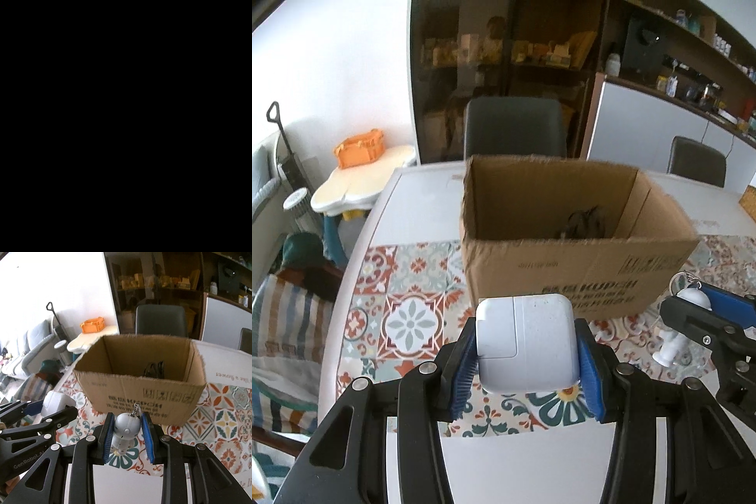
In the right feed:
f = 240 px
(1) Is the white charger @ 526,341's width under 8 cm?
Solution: Yes
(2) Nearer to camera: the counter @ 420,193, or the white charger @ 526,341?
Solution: The white charger
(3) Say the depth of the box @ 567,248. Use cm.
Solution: Roughly 17.7 cm
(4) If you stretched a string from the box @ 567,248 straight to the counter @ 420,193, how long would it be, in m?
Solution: Roughly 0.409 m
